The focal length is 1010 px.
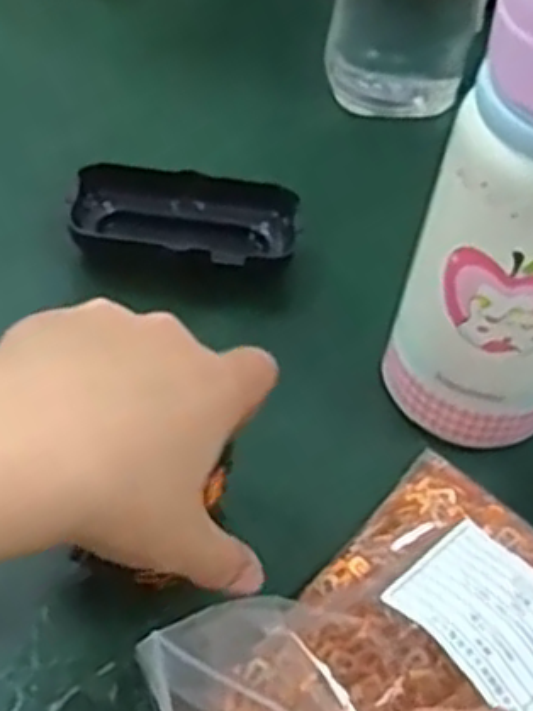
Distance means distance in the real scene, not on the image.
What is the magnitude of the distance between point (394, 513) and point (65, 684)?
137 millimetres

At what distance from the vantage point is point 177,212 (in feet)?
1.651

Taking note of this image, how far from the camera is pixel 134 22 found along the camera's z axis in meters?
0.657

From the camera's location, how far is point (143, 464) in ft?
0.867

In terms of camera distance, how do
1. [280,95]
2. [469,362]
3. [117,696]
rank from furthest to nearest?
1. [280,95]
2. [469,362]
3. [117,696]

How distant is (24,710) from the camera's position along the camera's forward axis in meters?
0.347

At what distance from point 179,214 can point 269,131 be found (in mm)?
169

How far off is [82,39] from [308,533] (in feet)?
1.291

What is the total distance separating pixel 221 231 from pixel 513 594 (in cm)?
23.8

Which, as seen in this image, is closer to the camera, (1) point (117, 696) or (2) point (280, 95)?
(1) point (117, 696)

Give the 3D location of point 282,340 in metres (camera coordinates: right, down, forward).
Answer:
(0.007, -0.007, 0.465)

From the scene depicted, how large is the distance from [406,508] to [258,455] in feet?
0.235

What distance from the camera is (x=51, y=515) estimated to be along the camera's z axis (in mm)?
246

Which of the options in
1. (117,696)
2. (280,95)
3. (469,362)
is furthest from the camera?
(280,95)

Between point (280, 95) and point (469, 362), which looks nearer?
point (469, 362)

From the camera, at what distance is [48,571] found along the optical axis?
37.7 centimetres

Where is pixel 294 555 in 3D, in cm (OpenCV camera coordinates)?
(1.1, 8.0, 41.2)

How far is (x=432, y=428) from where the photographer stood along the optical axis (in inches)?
17.02

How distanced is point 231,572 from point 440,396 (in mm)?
129

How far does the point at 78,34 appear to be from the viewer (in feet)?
2.142

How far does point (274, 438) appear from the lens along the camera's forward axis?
44.2 centimetres

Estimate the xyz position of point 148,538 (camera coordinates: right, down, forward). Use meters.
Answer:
(-0.034, 0.052, 0.286)
